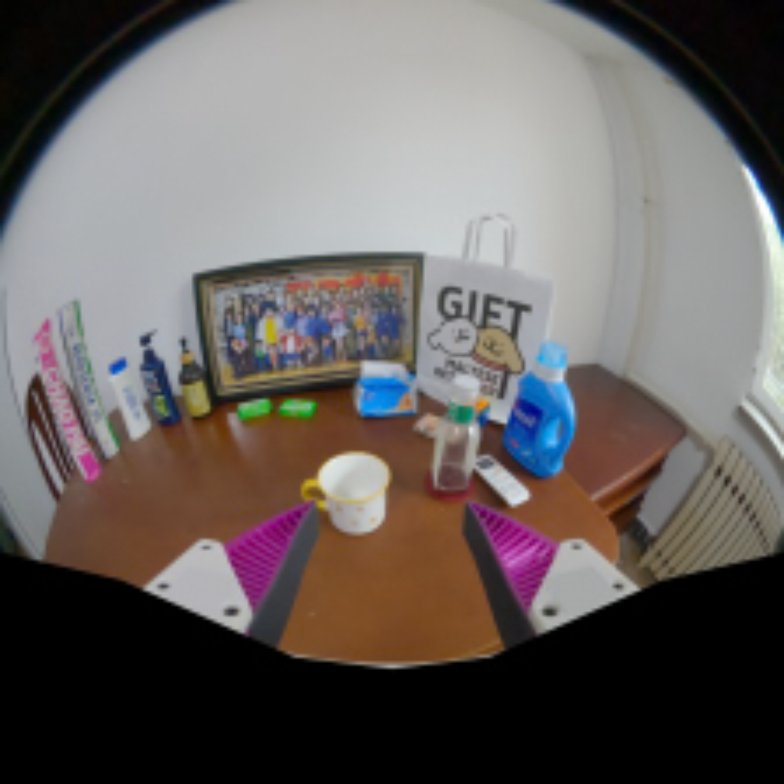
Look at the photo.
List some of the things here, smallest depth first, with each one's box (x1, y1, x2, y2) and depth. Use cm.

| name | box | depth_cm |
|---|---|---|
| clear glass bottle | [430, 374, 480, 494] | 43.7 |
| white mug | [301, 452, 392, 536] | 45.2 |
| blue detergent bottle | [504, 343, 578, 480] | 49.5 |
| white remote control | [476, 455, 528, 508] | 52.5 |
| dark blue pump bottle | [140, 329, 182, 427] | 54.0 |
| white gift bag | [416, 214, 553, 424] | 60.6 |
| green small box | [238, 399, 273, 420] | 67.7 |
| green small box | [276, 399, 315, 416] | 67.8 |
| blue tissue pack | [354, 360, 416, 416] | 68.4 |
| framed group photo | [192, 252, 424, 402] | 70.3 |

